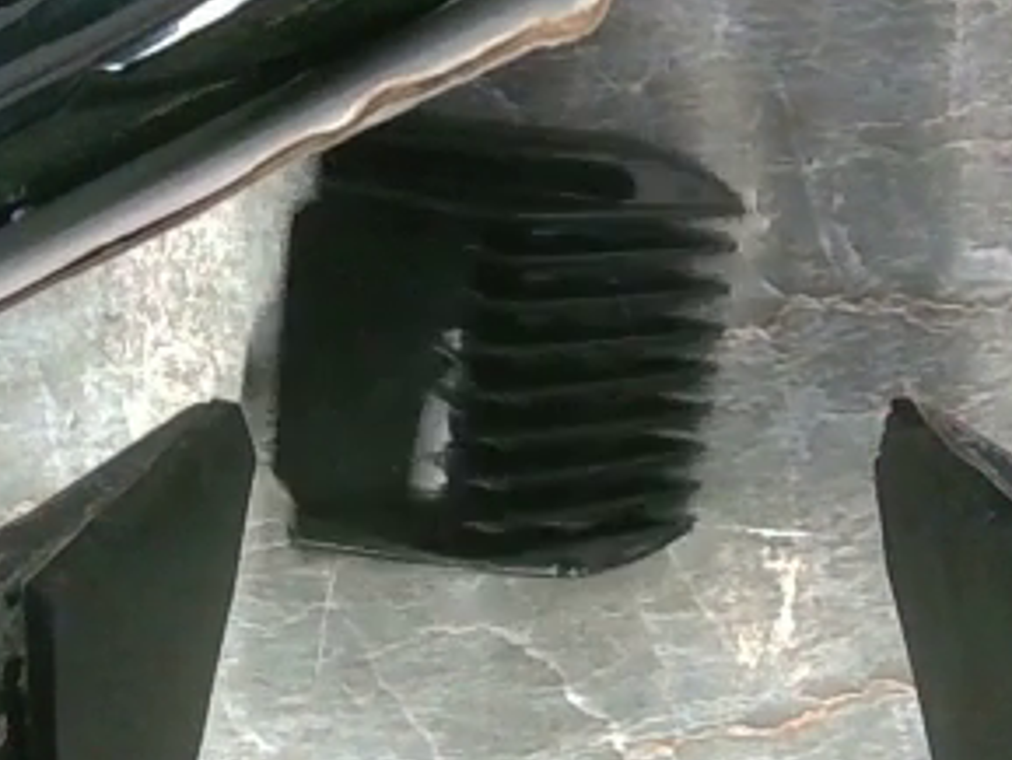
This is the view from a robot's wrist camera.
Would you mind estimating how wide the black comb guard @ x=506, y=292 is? 0.048 m
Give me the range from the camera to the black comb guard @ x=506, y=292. 0.145 m
